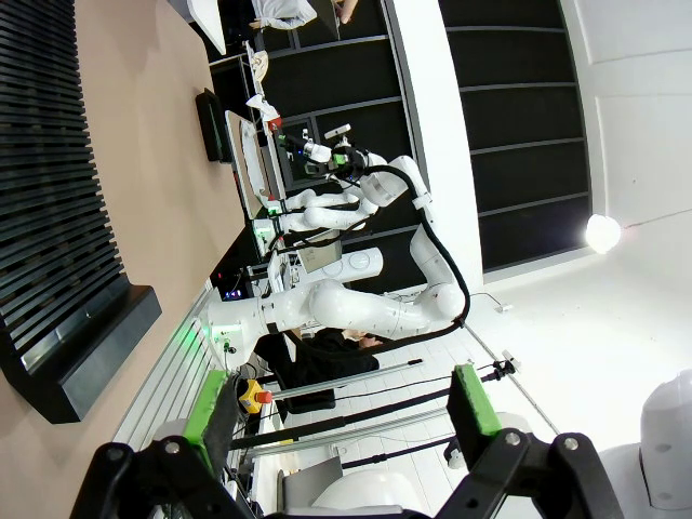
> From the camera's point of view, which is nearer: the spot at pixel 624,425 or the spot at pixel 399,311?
the spot at pixel 399,311
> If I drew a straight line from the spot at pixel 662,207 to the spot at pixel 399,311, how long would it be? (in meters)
5.14 m
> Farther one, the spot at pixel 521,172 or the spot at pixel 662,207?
the spot at pixel 521,172
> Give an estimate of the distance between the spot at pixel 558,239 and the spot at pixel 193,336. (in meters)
6.17 m
